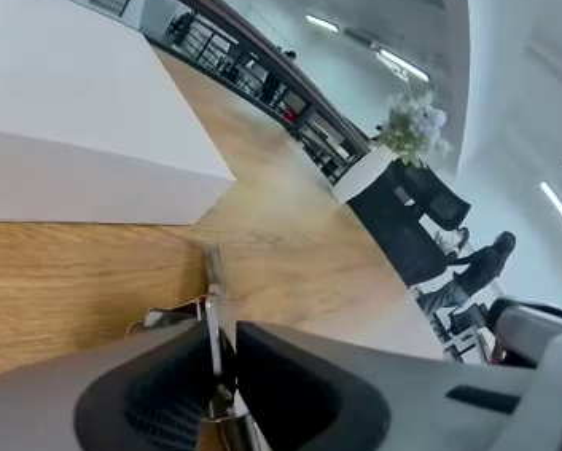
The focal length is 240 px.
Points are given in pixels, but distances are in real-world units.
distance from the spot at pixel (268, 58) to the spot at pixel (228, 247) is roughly 0.939 m
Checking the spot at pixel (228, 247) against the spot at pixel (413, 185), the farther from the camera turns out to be the spot at pixel (413, 185).
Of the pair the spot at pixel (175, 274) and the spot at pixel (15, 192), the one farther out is the spot at pixel (175, 274).
